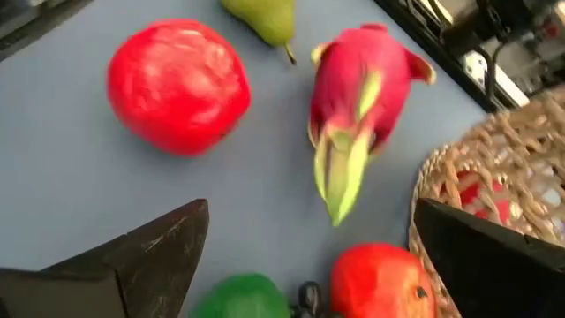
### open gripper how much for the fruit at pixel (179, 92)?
72 millimetres

